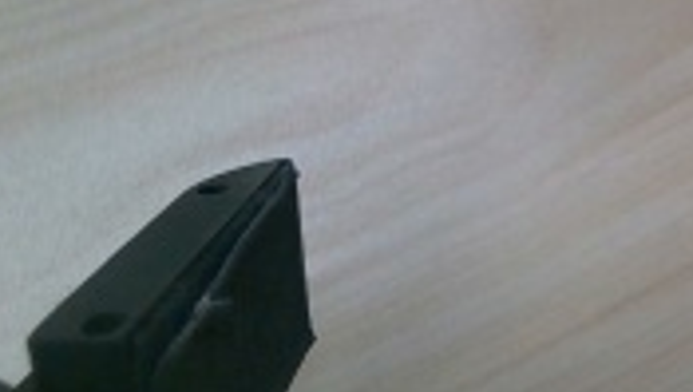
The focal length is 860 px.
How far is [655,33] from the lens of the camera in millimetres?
158

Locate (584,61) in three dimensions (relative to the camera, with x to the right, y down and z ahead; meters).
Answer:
(0.044, -0.025, 0.156)

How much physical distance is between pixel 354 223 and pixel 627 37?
0.063 metres

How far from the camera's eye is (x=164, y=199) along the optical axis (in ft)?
0.482

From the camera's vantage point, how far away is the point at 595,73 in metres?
0.156

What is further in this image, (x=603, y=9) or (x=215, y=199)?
(x=603, y=9)

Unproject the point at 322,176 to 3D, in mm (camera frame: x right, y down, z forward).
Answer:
(-3, -3, 149)

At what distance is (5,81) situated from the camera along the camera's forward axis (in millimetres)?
149

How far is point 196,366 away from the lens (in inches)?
2.99

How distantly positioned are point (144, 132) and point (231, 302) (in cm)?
7.3

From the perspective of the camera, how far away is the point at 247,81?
151mm

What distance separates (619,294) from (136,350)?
0.102 m

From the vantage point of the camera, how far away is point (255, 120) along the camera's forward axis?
15.0 cm

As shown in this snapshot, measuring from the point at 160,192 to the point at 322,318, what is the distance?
33 millimetres

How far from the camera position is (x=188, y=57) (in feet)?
0.496

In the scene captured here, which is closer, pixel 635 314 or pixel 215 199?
pixel 215 199

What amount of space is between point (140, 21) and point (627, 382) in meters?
0.103

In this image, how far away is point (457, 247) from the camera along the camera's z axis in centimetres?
14.8

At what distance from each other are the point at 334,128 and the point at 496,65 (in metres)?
0.032

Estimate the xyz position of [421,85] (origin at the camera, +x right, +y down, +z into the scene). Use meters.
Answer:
(0.014, -0.020, 0.153)
